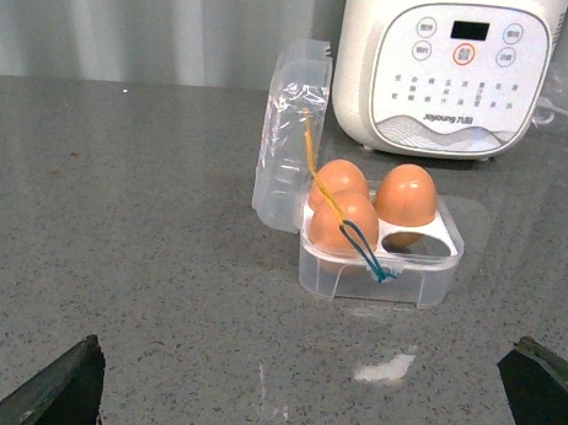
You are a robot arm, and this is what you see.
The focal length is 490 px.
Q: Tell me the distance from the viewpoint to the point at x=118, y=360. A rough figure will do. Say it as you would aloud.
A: twenty-four centimetres
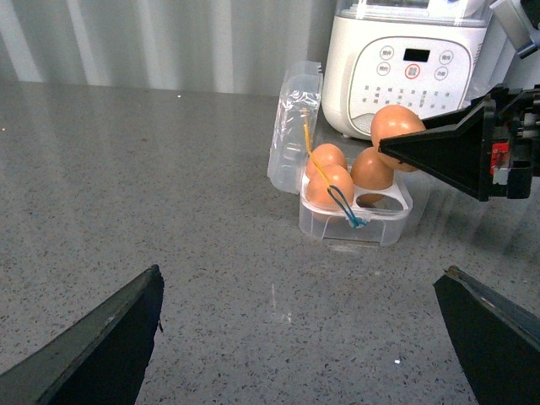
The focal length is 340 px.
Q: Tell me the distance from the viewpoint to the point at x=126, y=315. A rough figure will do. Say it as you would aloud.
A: eight centimetres
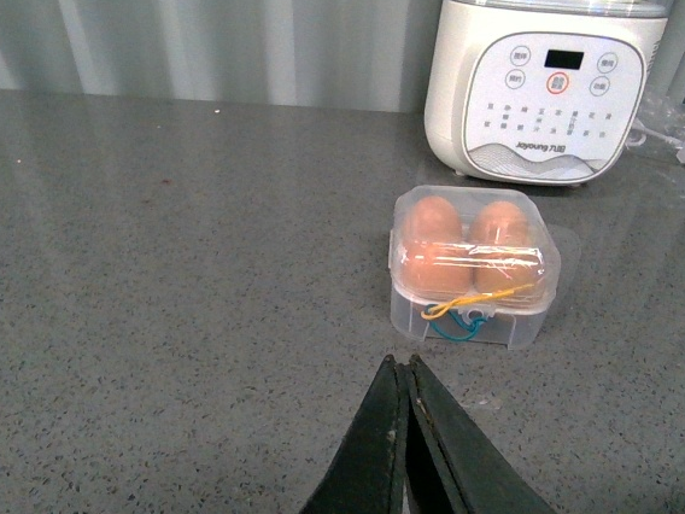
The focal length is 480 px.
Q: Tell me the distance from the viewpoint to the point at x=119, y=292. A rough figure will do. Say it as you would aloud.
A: thirty-three centimetres
